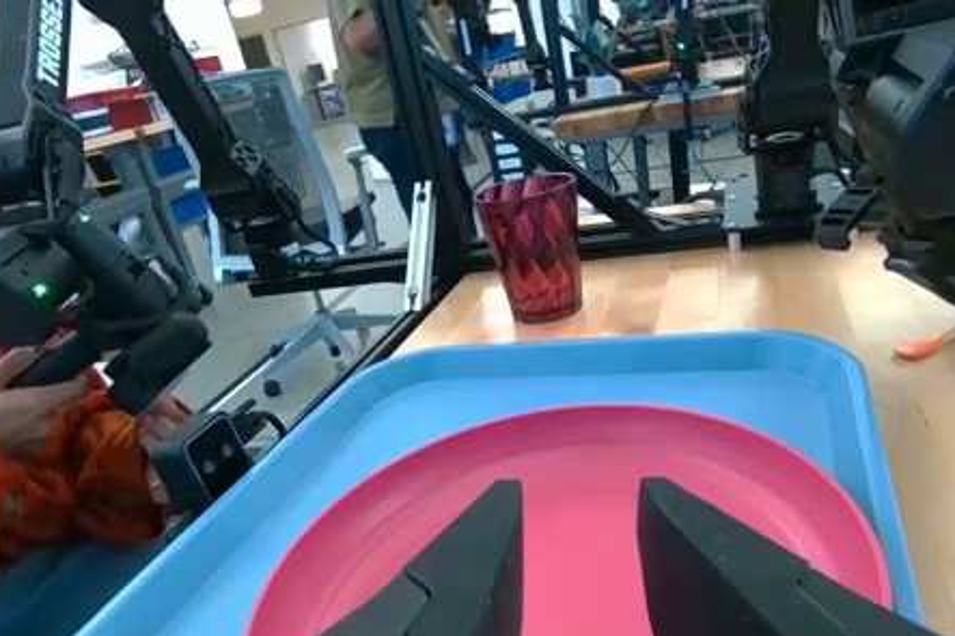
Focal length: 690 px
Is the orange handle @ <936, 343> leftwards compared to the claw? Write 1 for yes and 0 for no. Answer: 0
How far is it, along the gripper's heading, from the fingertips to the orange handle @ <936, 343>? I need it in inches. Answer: 13.0
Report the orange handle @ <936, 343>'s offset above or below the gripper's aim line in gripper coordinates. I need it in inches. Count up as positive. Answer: -2.9
